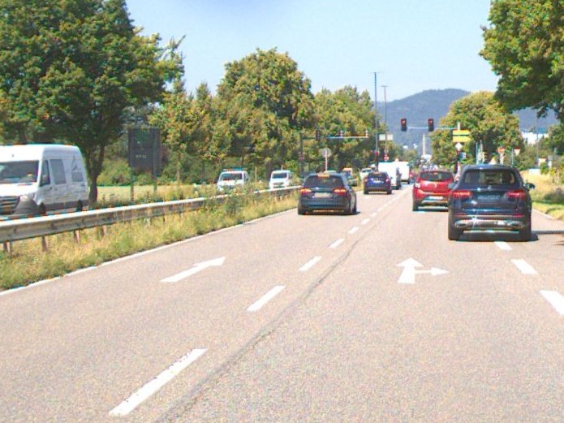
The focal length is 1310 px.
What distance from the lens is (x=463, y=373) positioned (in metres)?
9.98

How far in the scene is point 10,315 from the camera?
48.2 ft

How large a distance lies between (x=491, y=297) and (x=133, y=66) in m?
58.8

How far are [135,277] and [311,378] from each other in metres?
10.4

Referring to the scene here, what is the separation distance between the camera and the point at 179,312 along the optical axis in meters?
14.7

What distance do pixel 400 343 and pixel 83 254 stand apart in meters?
11.3

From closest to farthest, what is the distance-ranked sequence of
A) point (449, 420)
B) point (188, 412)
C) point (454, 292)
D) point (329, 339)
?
point (449, 420) → point (188, 412) → point (329, 339) → point (454, 292)

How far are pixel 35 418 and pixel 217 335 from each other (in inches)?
163

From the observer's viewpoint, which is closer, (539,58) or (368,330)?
(368,330)

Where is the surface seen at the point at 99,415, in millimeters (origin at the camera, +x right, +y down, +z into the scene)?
(-1135, 1218, 8529)

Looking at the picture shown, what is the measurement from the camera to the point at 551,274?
1961 centimetres

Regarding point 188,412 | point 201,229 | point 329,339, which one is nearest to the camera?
point 188,412

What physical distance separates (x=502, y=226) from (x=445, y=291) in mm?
10913

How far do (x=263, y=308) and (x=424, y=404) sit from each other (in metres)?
6.29

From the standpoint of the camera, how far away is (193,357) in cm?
1097

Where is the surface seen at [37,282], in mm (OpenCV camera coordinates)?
(-3357, 927, 18915)

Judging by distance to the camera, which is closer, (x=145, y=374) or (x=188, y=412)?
(x=188, y=412)

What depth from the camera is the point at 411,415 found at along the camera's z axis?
8341 mm

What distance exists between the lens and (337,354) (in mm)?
11121

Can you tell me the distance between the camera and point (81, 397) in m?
9.31

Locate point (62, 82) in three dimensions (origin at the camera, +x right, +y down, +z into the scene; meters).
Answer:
(-11.15, -6.34, 69.27)

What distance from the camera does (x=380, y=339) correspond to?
12.0 metres

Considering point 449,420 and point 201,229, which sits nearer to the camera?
point 449,420
